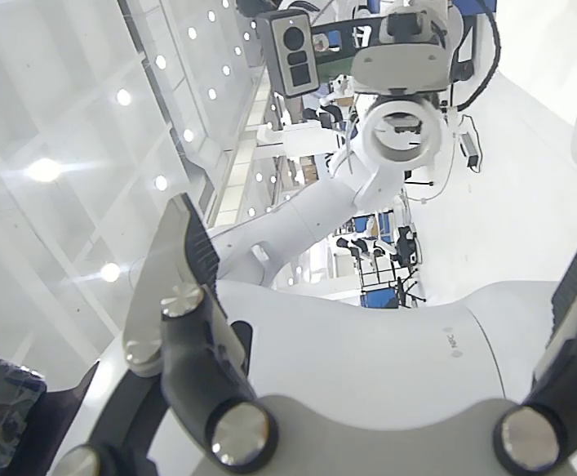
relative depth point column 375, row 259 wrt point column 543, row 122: 2.53 meters
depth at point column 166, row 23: 5.43 meters
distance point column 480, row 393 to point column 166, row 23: 6.23 meters
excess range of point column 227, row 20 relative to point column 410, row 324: 5.73 meters
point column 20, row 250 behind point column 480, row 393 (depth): 3.52 meters
